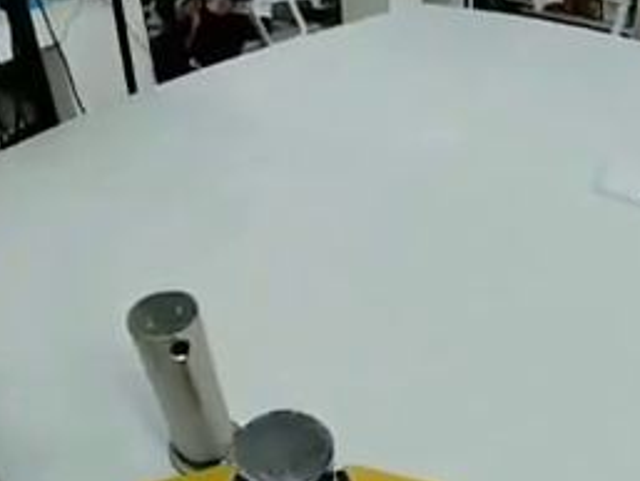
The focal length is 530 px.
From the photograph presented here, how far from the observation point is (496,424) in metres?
0.169

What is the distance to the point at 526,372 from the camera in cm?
18.8

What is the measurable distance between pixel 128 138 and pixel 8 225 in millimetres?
139

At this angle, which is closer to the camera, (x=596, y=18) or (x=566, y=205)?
(x=566, y=205)

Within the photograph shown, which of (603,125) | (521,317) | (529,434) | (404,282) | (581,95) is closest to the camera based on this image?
(529,434)

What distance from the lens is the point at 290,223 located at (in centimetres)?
28.5

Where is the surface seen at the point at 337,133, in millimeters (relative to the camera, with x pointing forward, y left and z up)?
(389, -14, 80)

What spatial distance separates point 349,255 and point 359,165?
100 millimetres

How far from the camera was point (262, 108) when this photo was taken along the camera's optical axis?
444 millimetres

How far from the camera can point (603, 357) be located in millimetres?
190

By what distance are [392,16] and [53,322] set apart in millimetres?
762

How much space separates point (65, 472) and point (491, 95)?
0.443 meters

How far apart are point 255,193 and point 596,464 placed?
236 mm

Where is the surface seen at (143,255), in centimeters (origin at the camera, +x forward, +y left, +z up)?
(26.3, 9.2, -0.8)

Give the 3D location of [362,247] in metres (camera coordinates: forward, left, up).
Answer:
(0.263, -0.021, -0.004)

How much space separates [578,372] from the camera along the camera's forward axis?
0.185 m

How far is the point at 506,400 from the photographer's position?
0.178 metres

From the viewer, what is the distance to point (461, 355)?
198 millimetres

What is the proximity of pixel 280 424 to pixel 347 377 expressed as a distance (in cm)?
9.0

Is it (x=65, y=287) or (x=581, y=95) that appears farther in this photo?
(x=581, y=95)

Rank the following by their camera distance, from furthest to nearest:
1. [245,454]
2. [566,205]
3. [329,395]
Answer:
[566,205], [329,395], [245,454]

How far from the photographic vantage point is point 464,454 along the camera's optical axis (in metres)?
0.161

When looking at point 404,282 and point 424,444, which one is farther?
point 404,282
